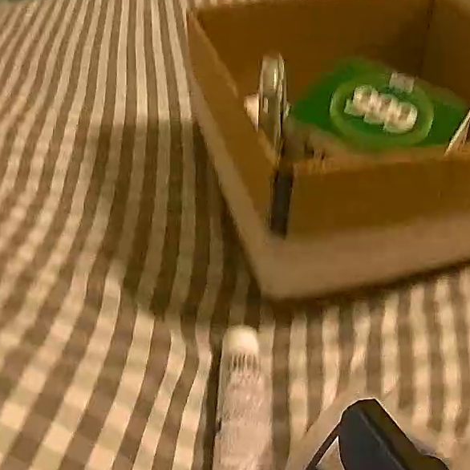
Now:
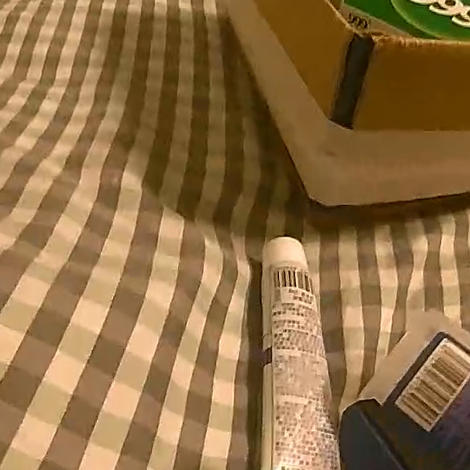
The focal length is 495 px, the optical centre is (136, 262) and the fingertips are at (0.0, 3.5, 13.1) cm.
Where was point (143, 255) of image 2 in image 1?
[120, 350]
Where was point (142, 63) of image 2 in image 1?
[125, 174]
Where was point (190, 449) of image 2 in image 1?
out of view
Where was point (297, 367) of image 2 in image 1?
[240, 435]
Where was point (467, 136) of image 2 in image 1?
[398, 229]
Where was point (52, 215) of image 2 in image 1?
[48, 319]
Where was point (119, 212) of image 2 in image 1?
[102, 314]
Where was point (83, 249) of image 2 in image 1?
[72, 346]
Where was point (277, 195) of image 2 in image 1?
[238, 287]
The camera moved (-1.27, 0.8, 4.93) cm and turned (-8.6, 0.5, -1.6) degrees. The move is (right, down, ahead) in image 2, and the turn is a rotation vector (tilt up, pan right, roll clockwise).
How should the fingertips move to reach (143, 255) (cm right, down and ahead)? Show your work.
Same point in image 1: (120, 350)
Lens distortion: small
Without the rotation = (120, 350) rotated by (8.6, -0.5, 1.6) degrees = (115, 274)
Disparity in x = 115 - 143 = -28 px
Pixels from centre = 115 - 136 = -21 px
Depth = (focal length · move right - pixels from centre · move ahead) / disparity = (495 · (-1.27) - (-21) · 4.93) / (-28) = (-628.65 - (-103.53)) / (-28) = -525.12 / (-28) = 18.8 cm
Right of the camera = (x - centre x) · depth / focal length = (143 - 136) · 18.8 / 495 = 0.3 cm
Down from the camera = (y - centre y) · depth / focal length = (255 - 262) · 18.8 / 495 = -0.3 cm
Offset = (right, down, depth) - fingertips = (0.3, -0.3, 18.8) - (0.0, 3.5, 13.1) = (0.3, -3.8, 5.7) cm
Between the fingers? no
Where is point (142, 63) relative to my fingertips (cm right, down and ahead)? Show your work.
Same point in image 1: (125, 174)
Lens distortion: too large to triangulate
Depth ≈ 28.6 cm
Right of the camera ≈ 0.4 cm
Down from the camera ≈ -12.2 cm
Offset = (right, down, depth) - fingertips = (0.4, -12.2, 28.6) - (0.0, 3.5, 13.1) = (0.4, -15.7, 15.5) cm
Between the fingers? no
